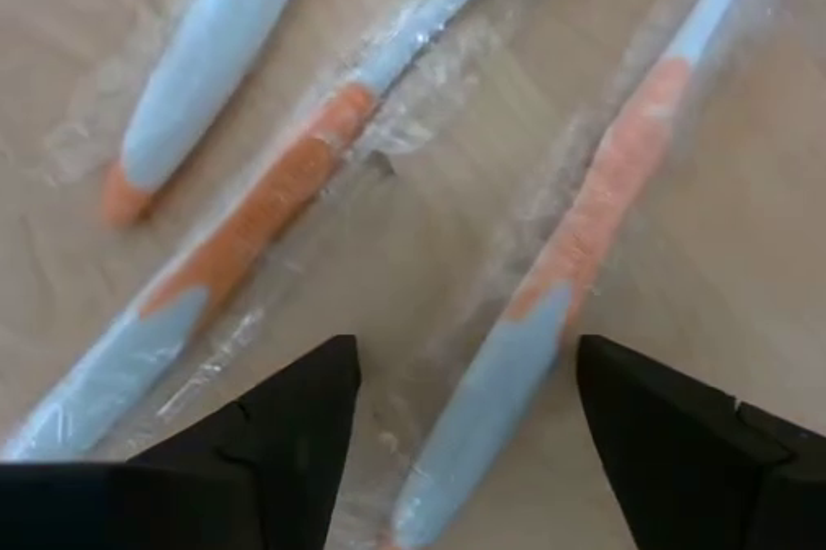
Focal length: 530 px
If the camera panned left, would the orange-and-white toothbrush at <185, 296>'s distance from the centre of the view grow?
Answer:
No.
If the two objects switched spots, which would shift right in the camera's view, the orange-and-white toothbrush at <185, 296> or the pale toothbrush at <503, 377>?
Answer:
The orange-and-white toothbrush.
